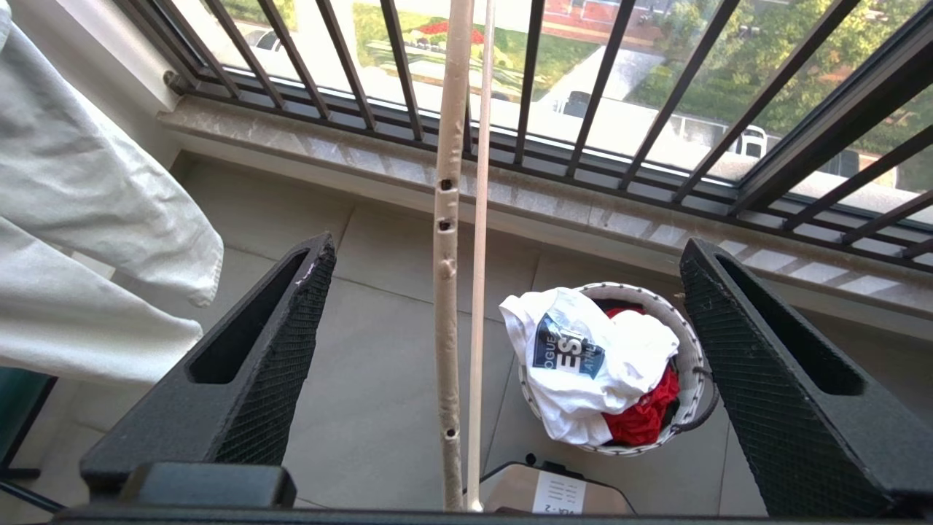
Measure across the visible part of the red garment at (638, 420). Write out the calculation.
Physical size ≈ 17.0 cm
Endpoints: (613, 439), (679, 390)
Size in the image = √((679 - 613)² + (439 - 390)²) = 82 px
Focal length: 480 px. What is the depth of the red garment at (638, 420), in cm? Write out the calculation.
Depth = focal length · physical size / size in the image = 480 · 17.0 / 82 = 99.5 cm
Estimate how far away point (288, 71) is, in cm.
113.7
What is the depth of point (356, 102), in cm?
105.5
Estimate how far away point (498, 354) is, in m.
1.314
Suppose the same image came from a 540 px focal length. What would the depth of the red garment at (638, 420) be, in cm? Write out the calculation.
Depth = focal length · physical size / size in the image = 540 · 17.0 / 82 = 112.0 cm
